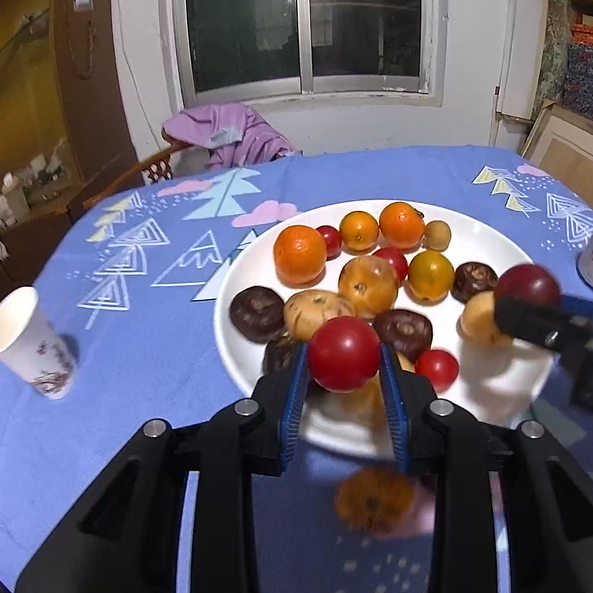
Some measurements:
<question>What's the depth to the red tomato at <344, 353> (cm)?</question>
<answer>Approximately 10.7 centimeters.</answer>
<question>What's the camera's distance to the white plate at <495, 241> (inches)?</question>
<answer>Approximately 10.3 inches.</answer>
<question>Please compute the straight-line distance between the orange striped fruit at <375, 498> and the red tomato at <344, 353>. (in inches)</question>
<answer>Approximately 3.2 inches.</answer>
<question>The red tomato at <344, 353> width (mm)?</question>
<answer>Approximately 28 millimeters.</answer>
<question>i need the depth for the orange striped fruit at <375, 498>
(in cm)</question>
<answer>Approximately 11.8 centimeters.</answer>
